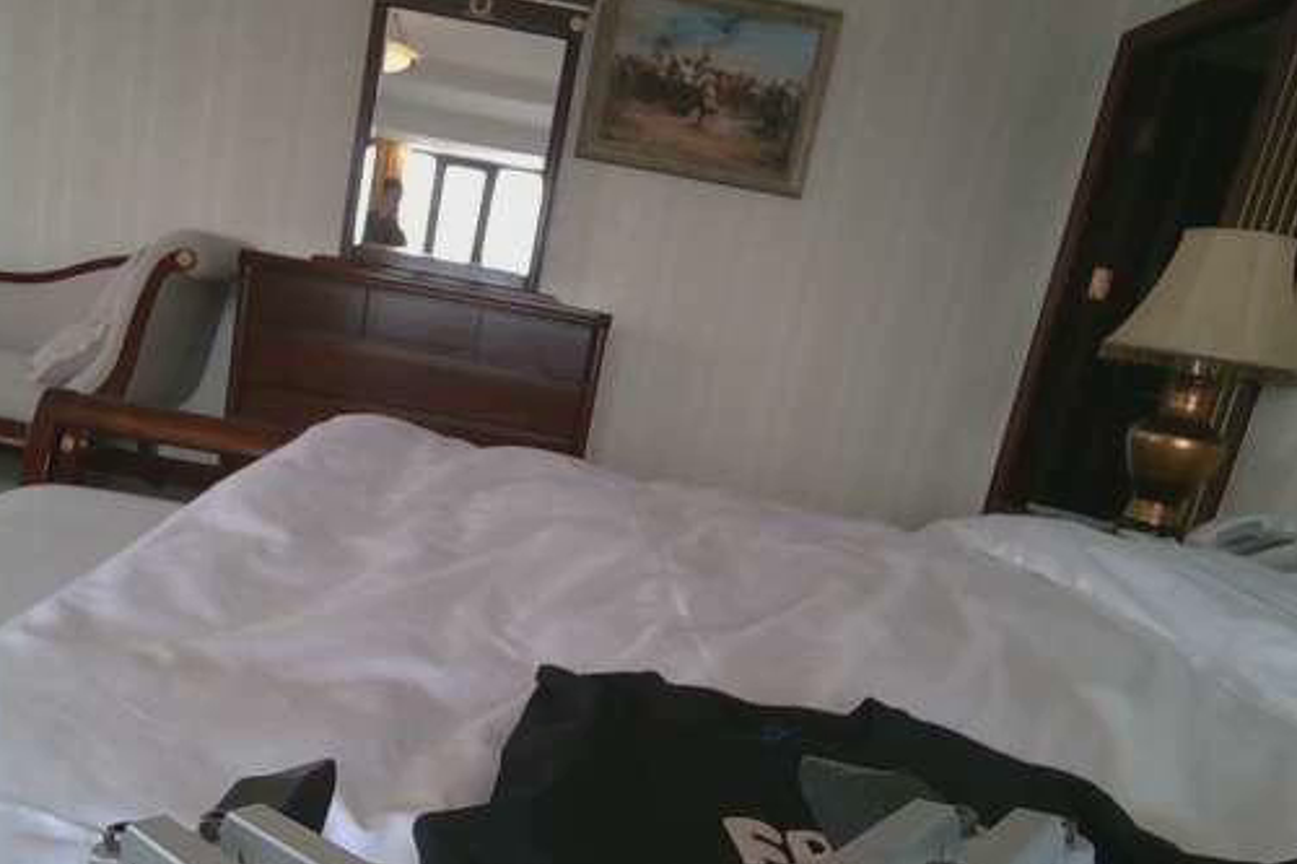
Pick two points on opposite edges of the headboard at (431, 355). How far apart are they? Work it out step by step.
Actual span ≈ 112.4 cm
Endpoints: (237, 336), (598, 373)
Span in pixels = √((598 − 237)² + (373 − 336)²) = 363 px
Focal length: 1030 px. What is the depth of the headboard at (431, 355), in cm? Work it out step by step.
Distance = focal length × actual span / span in pixels = 1030 × 112.4 / 363 = 318.9 cm
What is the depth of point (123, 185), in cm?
347.9
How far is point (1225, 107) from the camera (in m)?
3.173
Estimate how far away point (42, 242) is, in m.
3.518
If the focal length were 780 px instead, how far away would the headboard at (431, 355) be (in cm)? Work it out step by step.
Distance = focal length × actual span / span in pixels = 780 × 112.4 / 363 = 241.5 cm
